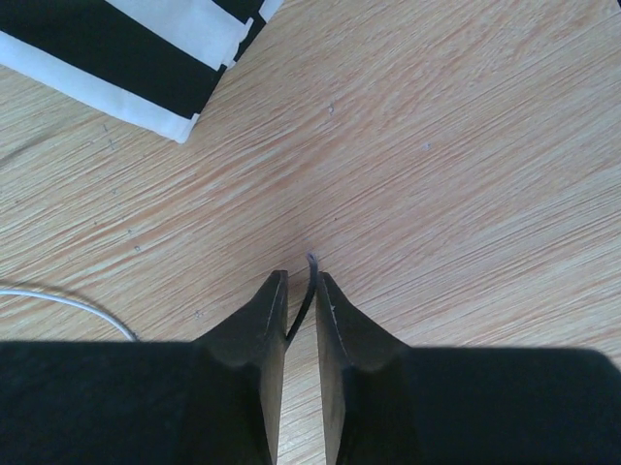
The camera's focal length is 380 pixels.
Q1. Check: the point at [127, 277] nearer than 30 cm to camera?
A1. yes

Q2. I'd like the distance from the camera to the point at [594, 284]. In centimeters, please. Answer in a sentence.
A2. Seen from the camera, the point at [594, 284] lies at a depth of 15 cm.

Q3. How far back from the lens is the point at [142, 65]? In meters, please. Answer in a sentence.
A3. The point at [142, 65] has a depth from the camera of 0.12 m.

